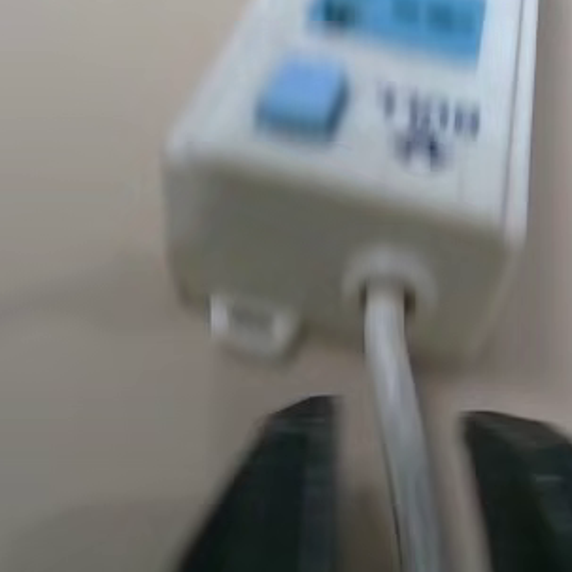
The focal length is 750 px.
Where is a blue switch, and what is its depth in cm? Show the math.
Pixel: (302, 99)
Edges: (263, 90), (345, 104)
Size in the image = √((345 − 263)² + (104 − 90)²) = 83 px
Physical size ≈ 1.3 cm
Depth = focal length × physical size / size in the image = 750 × 1.3 / 83 = 11.7 cm
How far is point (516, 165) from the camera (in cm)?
11.8
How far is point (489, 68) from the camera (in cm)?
13.0
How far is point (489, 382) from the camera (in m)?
0.142
